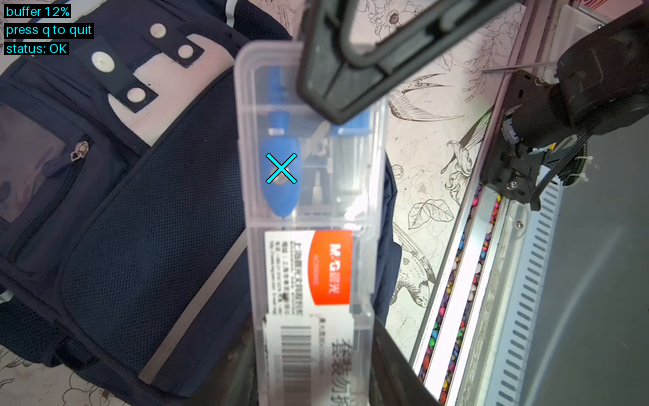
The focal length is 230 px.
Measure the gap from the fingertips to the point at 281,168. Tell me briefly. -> The straight-line distance between the gripper tips and the point at 281,168 is 2.6 inches.
